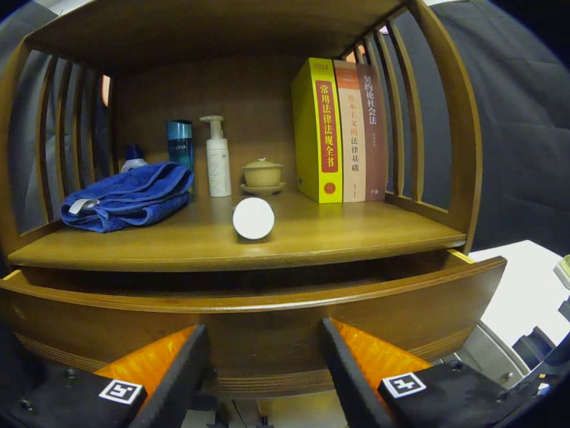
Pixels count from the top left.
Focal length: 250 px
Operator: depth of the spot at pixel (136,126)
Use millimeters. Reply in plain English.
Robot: Roughly 457 mm from the viewpoint.
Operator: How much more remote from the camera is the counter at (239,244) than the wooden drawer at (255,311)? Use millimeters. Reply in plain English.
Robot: Depth difference is 95 mm.
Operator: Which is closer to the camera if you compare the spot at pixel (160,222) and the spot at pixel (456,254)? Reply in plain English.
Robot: the spot at pixel (456,254)
